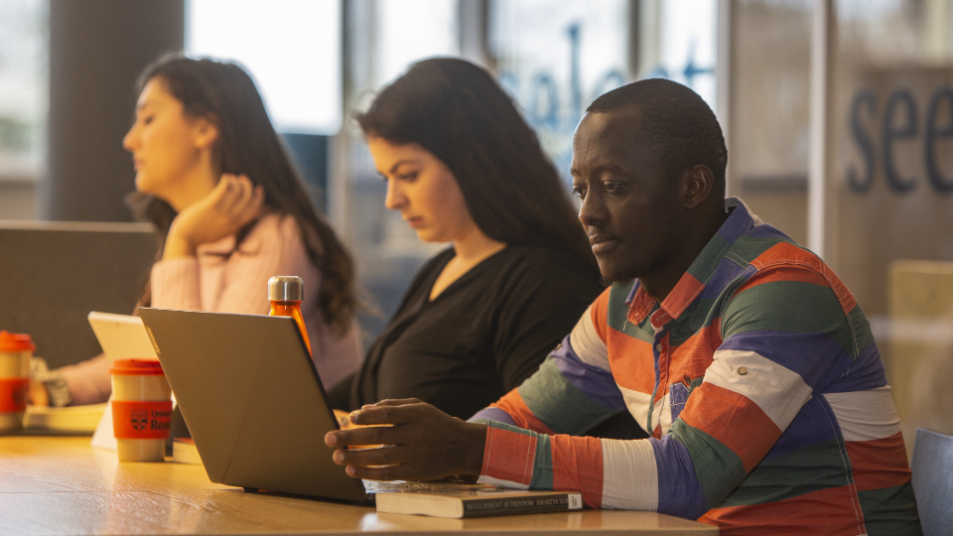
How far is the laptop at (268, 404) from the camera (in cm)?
355.2
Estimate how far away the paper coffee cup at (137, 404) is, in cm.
388.4
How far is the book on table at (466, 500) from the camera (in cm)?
346.1
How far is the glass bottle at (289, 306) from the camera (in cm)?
368.2
